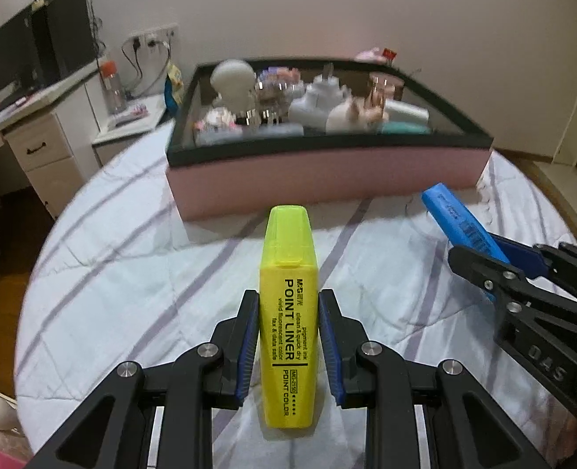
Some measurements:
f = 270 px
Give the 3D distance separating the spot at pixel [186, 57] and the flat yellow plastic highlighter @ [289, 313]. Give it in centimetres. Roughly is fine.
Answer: approx. 131 centimetres
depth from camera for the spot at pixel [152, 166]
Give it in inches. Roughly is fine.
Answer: approx. 9 inches
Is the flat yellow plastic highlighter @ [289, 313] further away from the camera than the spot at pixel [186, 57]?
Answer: nope
